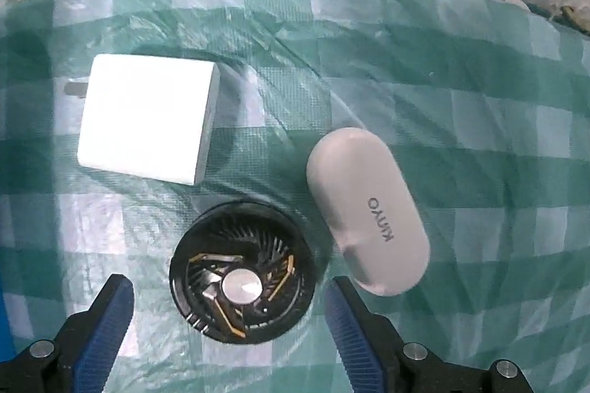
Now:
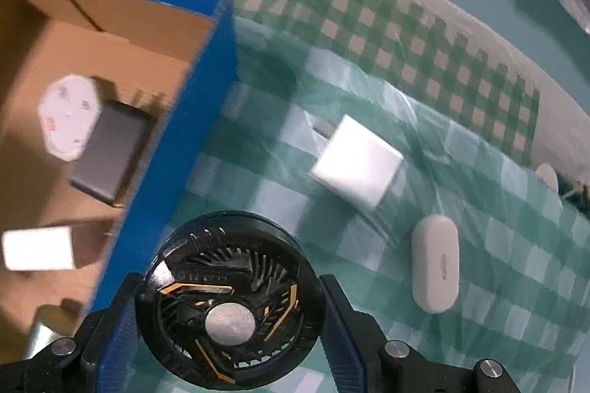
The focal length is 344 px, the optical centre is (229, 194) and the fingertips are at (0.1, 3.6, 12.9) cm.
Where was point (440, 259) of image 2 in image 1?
[367, 209]
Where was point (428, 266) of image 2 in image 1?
[348, 234]
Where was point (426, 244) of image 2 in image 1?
[330, 194]
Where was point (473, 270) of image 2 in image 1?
[453, 188]
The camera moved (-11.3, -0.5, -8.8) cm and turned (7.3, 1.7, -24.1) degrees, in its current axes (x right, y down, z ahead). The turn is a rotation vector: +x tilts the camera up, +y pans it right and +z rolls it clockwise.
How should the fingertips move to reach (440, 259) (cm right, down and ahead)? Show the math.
In image 1: (367, 209)
Lens distortion: too large to triangulate
Depth by eye ~ 21.1 cm
Right of the camera ~ 15.2 cm
Down from the camera ~ 4.6 cm
Offset = (right, down, depth) - fingertips = (15.2, 4.6, 21.1) - (0.1, 3.6, 12.9) = (15.1, 1.0, 8.2) cm
Would the fingertips close on that exact spot? no
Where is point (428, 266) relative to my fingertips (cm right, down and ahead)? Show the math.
In image 1: (348, 234)
Lens distortion: too large to triangulate
Depth by eye ~ 21.2 cm
Right of the camera ~ 14.2 cm
Down from the camera ~ 5.2 cm
Offset = (right, down, depth) - fingertips = (14.2, 5.2, 21.2) - (0.1, 3.6, 12.9) = (14.1, 1.6, 8.3) cm
Would the fingertips close on that exact spot? no
